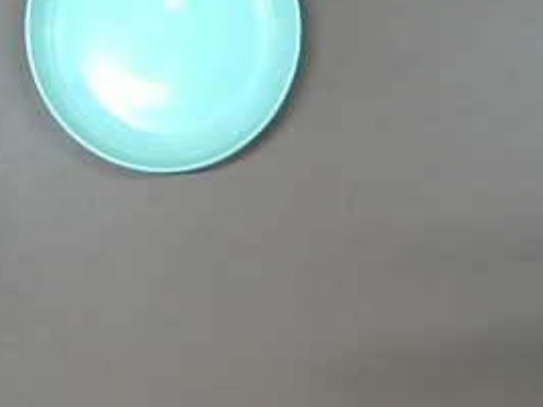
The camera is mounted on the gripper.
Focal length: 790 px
Need depth of pixel (450, 339) from the camera.
Answer:
62.3 centimeters
dist pixel (450, 339) to pixel (458, 403)?
Answer:
5.4 centimeters
How far does pixel (108, 130) lie from the point of view of this shot?
Answer:
59.6 centimeters
